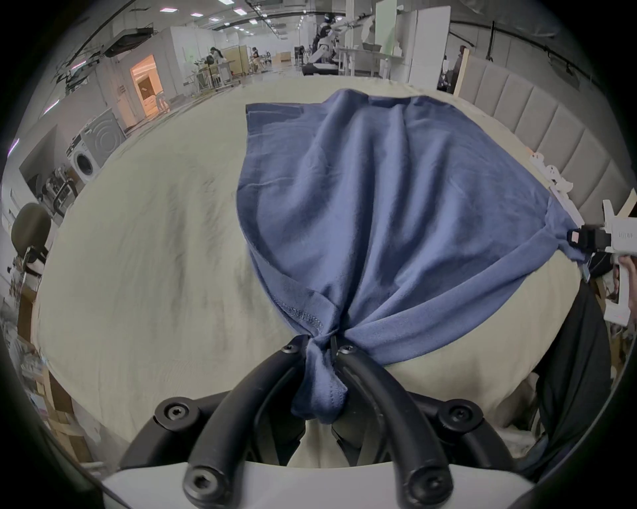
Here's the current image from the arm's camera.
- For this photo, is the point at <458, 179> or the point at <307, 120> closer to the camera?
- The point at <458, 179>.
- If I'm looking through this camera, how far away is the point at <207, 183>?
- 17.8 cm.
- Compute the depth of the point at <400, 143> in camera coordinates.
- 18.9 cm.
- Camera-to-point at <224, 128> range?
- 26.3 cm.
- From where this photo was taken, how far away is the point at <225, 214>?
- 16.1 cm.
